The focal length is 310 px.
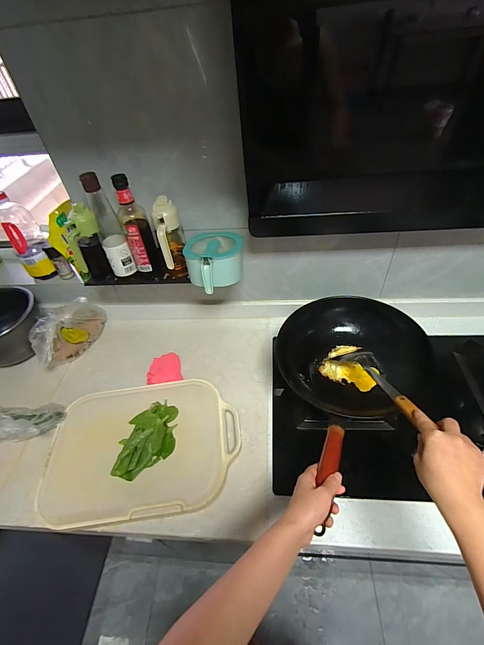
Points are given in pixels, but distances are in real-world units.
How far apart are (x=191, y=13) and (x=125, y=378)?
0.804 m

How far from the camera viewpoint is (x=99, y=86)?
23.83 inches

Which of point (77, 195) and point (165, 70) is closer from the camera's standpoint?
point (165, 70)

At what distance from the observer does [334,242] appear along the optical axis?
0.792 m

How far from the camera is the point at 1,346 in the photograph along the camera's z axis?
0.868 m

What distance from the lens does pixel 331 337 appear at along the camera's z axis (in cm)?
78.0

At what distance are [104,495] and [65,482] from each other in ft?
0.312

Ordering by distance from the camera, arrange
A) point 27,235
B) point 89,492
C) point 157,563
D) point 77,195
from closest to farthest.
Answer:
point 89,492 → point 77,195 → point 27,235 → point 157,563

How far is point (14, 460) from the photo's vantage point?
2.422 feet

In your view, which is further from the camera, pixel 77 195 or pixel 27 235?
pixel 27 235

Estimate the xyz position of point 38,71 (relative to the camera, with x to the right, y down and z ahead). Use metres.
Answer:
(-0.374, -0.462, 0.578)

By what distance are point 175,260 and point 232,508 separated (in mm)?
578

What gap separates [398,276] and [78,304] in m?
0.850

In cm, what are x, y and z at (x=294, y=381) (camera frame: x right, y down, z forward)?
(12.3, 13.7, 73.5)

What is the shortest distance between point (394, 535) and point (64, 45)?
106.5 centimetres

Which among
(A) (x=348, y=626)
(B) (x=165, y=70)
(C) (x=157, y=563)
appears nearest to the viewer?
(B) (x=165, y=70)

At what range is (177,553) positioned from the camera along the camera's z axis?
1.212 m

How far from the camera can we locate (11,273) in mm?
1060

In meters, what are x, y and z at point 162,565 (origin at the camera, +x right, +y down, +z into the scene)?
(-0.301, 0.914, 1.186)

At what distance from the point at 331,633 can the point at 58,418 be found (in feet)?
3.584

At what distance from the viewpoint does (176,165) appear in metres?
0.703

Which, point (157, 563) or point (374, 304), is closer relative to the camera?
point (374, 304)

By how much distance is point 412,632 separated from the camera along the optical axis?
3.312 ft
